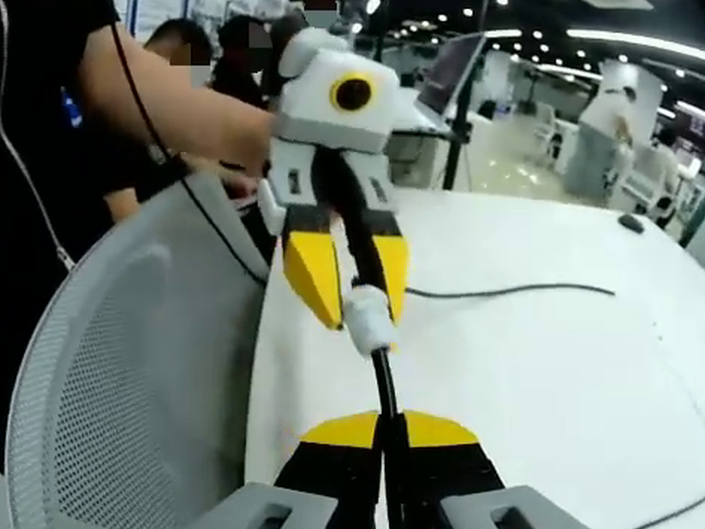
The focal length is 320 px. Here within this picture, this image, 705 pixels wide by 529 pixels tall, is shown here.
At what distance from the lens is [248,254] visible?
1.350 feet

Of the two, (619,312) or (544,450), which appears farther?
(619,312)

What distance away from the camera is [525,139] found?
4407 millimetres

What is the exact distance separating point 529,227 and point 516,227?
4.2cm

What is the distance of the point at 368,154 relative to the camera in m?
0.214

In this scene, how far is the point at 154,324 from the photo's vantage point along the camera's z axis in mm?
242

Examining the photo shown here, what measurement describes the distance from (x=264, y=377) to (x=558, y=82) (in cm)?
683.2

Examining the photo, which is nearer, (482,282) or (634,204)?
(482,282)

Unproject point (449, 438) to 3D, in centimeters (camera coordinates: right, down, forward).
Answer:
(2.9, 5.4, 8.3)

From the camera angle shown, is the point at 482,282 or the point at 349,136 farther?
the point at 482,282

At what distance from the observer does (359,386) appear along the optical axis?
0.961 ft

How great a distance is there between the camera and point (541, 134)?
3893 millimetres

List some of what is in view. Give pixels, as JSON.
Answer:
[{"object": "mesh chair", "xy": [136, 367]}]

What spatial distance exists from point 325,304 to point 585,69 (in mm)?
7194

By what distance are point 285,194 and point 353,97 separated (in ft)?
0.246

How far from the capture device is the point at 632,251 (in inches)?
22.06

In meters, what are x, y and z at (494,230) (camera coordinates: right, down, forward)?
(0.275, -0.067, 0.570)

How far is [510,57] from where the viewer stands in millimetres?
4529
